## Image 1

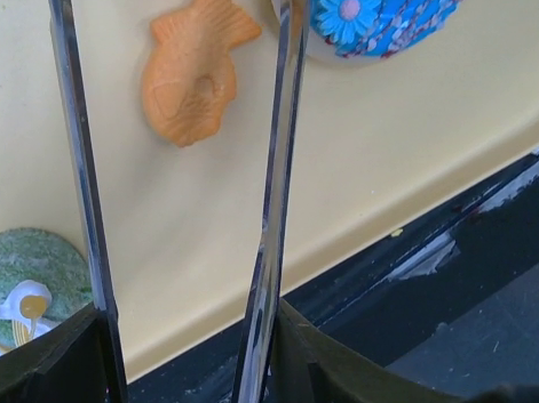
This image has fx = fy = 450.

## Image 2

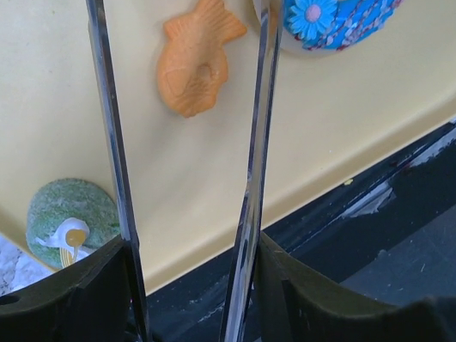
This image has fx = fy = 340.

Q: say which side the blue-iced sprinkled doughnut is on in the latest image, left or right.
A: right
